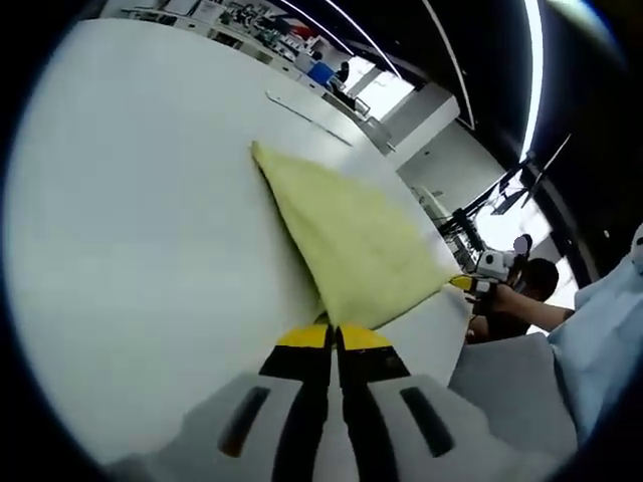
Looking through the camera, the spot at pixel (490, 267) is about 0.388 meters away.
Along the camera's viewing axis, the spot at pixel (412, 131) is 3.818 meters out.
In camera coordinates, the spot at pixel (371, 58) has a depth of 5.053 meters.
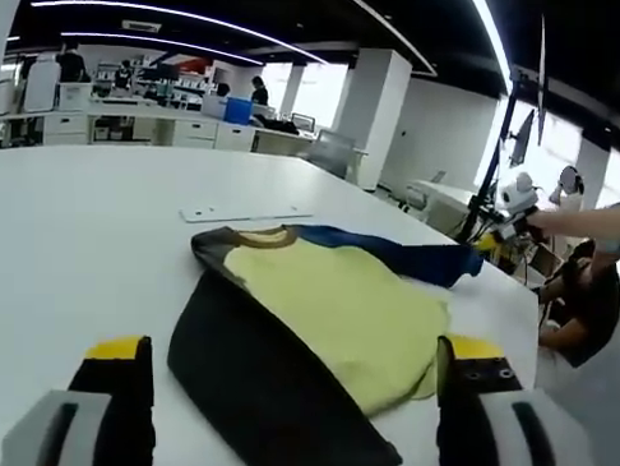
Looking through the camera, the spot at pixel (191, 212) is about 0.442 meters away.
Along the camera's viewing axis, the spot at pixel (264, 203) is 0.586 meters out.
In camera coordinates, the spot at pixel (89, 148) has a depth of 0.612 meters.
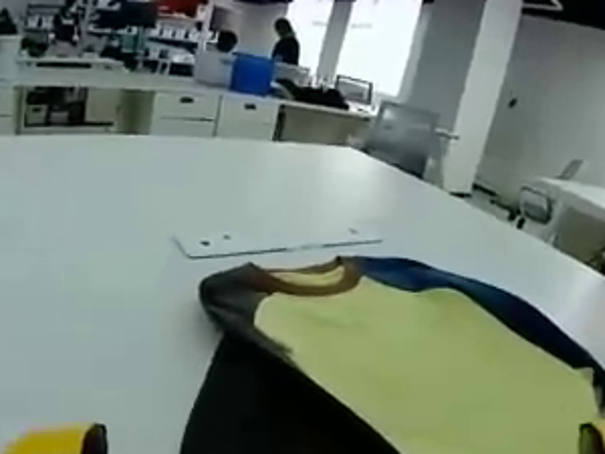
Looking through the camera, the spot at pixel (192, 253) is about 0.449 meters away.
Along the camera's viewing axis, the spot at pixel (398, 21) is 5.371 meters out.
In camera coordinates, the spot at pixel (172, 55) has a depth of 5.291 meters.
